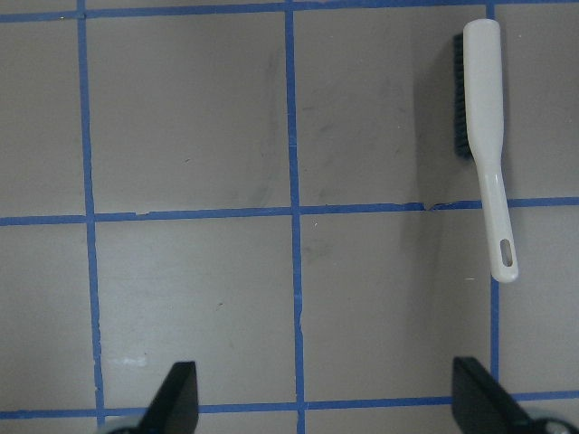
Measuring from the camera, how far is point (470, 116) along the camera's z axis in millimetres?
444

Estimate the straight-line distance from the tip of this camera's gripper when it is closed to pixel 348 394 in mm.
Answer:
390

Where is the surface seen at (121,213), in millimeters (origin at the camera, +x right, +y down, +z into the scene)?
(-206, 0, 498)

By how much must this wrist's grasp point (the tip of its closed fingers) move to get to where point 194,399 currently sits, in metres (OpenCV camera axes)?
(-0.045, 0.004, -0.016)

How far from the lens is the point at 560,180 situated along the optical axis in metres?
0.498

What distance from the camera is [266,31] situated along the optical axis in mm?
487

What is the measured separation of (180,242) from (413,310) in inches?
11.52

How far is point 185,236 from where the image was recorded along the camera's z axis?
50.0 centimetres

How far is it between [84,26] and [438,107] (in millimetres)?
424

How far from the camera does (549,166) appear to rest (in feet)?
1.633

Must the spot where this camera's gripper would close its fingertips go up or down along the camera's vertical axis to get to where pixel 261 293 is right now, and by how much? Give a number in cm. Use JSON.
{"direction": "down", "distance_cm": 3.6}

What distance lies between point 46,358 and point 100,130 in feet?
0.934

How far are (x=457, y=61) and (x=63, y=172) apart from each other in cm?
48.2

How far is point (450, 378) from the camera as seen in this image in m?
0.510

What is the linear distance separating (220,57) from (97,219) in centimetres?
24.1

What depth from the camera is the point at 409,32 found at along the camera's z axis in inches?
19.24

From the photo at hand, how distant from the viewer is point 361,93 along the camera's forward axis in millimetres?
492

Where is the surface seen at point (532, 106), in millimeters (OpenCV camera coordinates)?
(281, -128, 494)

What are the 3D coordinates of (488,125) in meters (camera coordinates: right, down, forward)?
(0.205, -0.094, 0.441)

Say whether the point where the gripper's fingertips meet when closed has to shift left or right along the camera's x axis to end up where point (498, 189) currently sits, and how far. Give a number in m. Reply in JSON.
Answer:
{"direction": "right", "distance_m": 0.200}

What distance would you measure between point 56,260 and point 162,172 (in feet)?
0.547

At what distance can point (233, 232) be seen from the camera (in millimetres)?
500
